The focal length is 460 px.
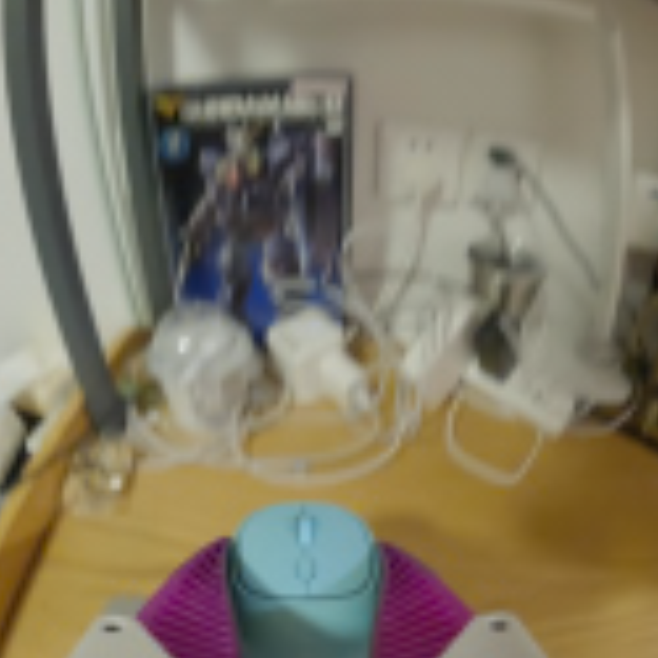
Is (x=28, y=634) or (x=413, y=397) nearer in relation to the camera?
(x=28, y=634)

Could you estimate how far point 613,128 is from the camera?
360 mm

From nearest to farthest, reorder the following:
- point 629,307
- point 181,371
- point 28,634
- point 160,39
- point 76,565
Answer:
point 28,634 → point 76,565 → point 181,371 → point 160,39 → point 629,307

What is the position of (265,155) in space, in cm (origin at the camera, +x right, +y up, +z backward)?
(-5.5, 16.0, -40.0)

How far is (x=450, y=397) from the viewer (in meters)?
0.469

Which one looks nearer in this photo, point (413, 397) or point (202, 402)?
point (202, 402)

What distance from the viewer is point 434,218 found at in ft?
1.637

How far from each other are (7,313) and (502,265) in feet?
2.277

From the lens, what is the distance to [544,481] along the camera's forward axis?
0.373m

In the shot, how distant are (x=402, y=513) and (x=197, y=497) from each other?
171 mm

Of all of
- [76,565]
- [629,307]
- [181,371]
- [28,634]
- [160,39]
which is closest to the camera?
[28,634]

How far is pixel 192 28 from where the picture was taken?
15.77 inches

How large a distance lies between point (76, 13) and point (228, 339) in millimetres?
399

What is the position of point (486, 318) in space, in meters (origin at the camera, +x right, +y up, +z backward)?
(0.145, 0.011, -0.406)

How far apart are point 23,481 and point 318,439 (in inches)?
10.57

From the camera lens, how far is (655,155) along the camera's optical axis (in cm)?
42.2

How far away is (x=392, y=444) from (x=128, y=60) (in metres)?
0.455

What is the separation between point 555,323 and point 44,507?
606 mm

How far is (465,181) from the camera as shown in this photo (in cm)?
47.2

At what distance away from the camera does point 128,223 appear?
48.1 cm

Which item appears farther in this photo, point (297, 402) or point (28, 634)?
point (297, 402)

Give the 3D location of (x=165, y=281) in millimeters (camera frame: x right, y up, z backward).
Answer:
(-182, 56, -496)

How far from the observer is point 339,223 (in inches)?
17.18
